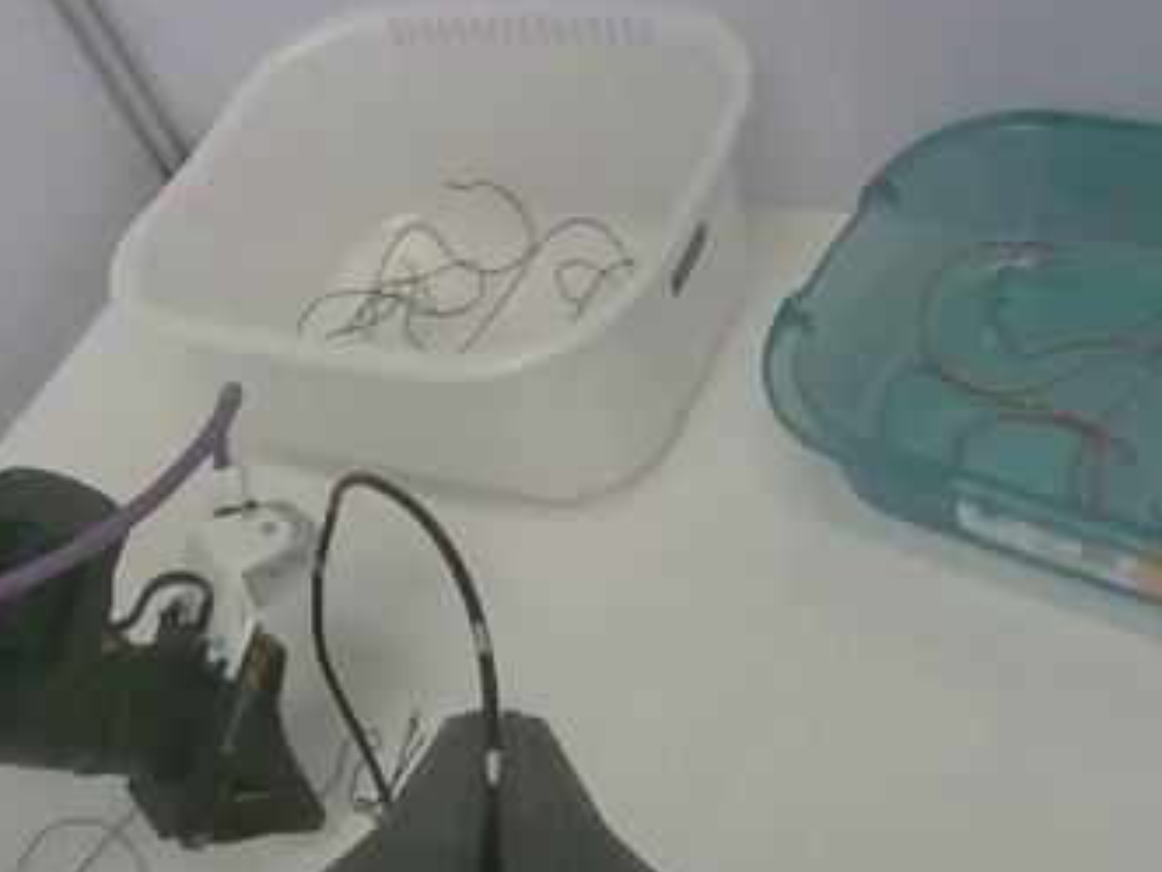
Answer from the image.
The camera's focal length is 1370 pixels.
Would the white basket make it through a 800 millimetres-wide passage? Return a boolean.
true
